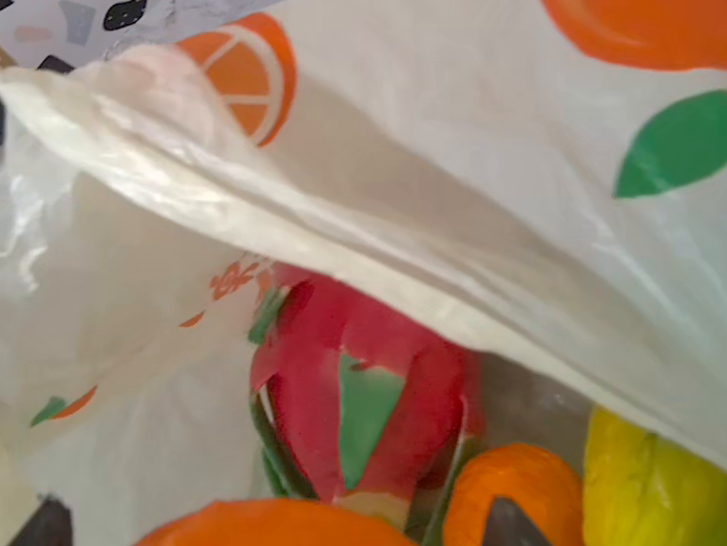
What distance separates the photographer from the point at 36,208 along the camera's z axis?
0.119 metres

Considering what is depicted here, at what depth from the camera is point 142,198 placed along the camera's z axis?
11.2 centimetres

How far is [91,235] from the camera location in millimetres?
125

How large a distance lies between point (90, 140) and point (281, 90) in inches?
1.54

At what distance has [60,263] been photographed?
0.124 meters

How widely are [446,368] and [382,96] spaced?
0.141 meters

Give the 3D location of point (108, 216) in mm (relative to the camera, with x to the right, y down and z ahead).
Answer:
(-52, -11, 124)

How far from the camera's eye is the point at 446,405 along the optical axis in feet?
0.830

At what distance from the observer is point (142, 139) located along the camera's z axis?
11.1cm

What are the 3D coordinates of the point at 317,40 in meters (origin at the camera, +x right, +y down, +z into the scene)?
(-0.010, -0.047, 0.132)

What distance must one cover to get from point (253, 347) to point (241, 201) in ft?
0.544

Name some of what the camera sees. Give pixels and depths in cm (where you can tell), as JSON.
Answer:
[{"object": "pink-red dragon fruit", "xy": [352, 384], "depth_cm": 23.3}, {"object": "yellow lemon", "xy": [654, 513]}]

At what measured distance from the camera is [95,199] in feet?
0.396

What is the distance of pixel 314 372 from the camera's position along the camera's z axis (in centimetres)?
24.3

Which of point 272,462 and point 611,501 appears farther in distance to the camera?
point 272,462

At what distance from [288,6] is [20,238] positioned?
0.073 meters

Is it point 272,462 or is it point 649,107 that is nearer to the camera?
point 649,107

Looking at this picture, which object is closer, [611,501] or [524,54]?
[524,54]
